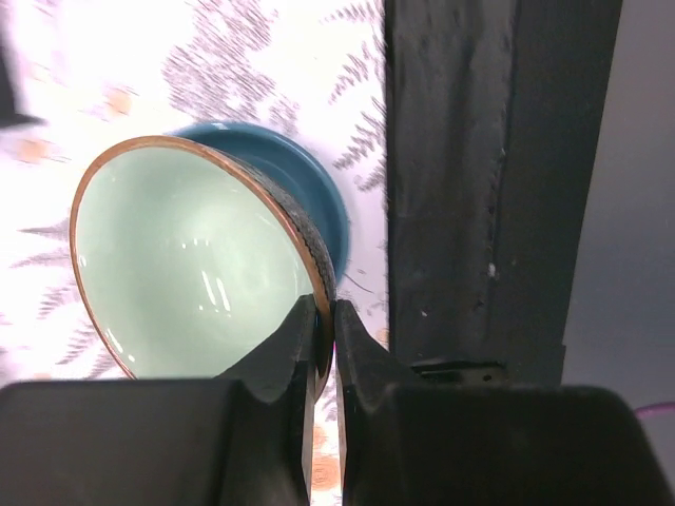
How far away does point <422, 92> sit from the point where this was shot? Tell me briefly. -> Point <422, 92> is at a depth of 22.4 centimetres.
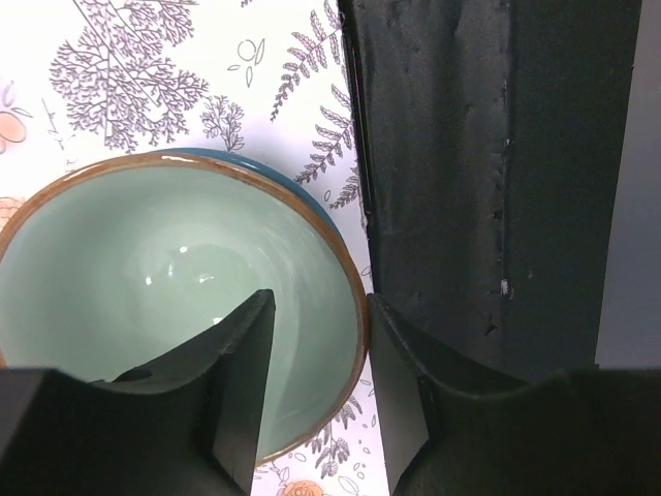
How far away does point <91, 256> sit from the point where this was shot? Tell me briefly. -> Point <91, 256> is at a depth of 15.1 centimetres.
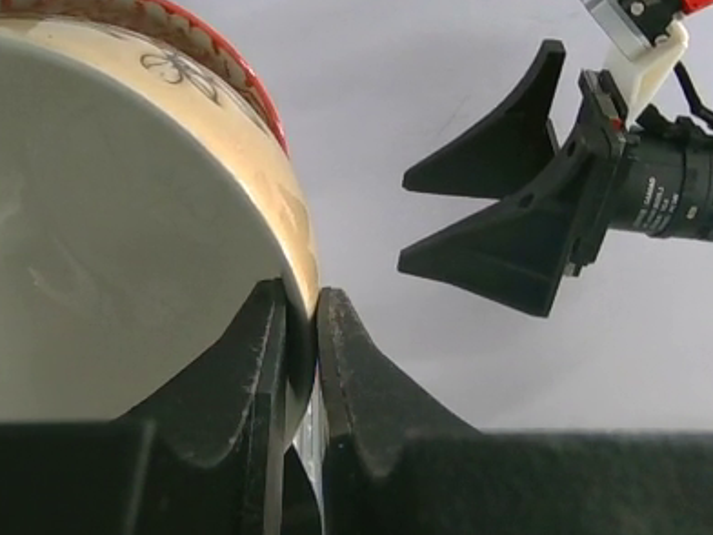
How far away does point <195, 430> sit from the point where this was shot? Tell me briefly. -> Point <195, 430> is at a depth of 7.6 centimetres.
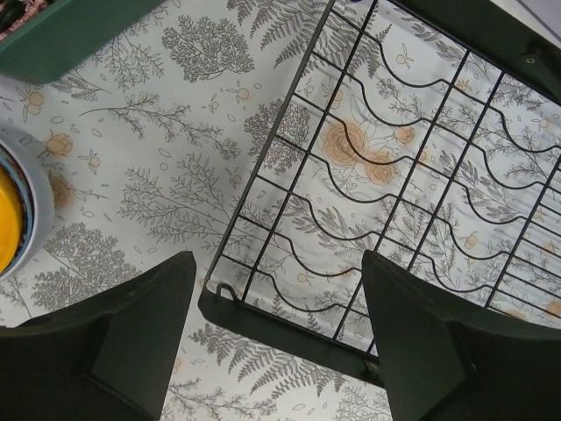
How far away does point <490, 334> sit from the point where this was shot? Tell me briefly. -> Point <490, 334> is at a depth of 6.0 centimetres.
